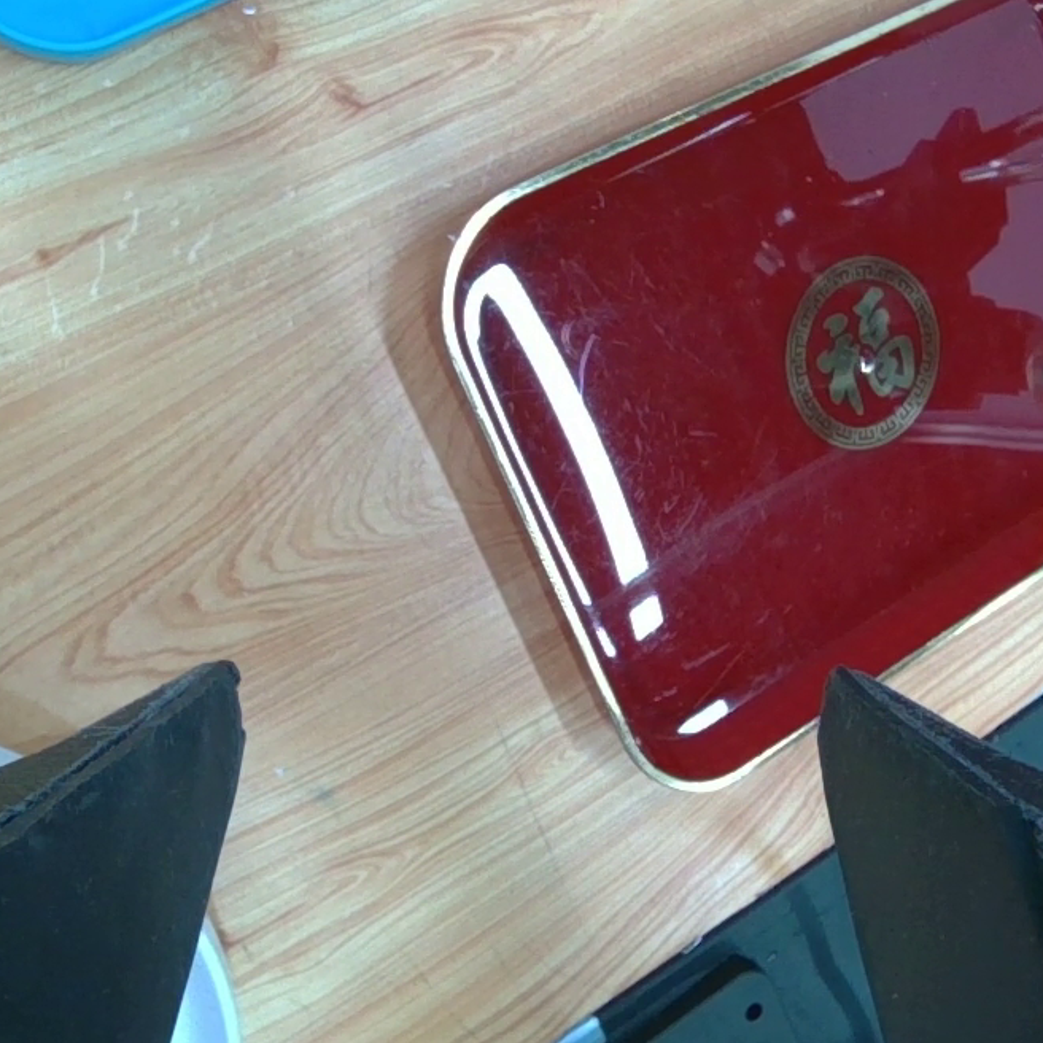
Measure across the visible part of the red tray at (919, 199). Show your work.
Physical span ≈ 17.0 cm
Edge pixels: (759, 80), (989, 601)
Apparent span = sqrt((989 - 759)^2 + (601 - 80)^2) = 570 px
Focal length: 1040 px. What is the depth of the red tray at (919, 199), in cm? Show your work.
Depth = focal length * physical span / apparent span = 1040 * 17.0 / 570 = 31.0 cm
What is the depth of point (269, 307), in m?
0.24
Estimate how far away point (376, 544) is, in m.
0.26
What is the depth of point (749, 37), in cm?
27.2
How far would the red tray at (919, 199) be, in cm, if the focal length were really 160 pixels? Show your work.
Depth = focal length * physical span / apparent span = 160 * 17.0 / 570 = 4.8 cm
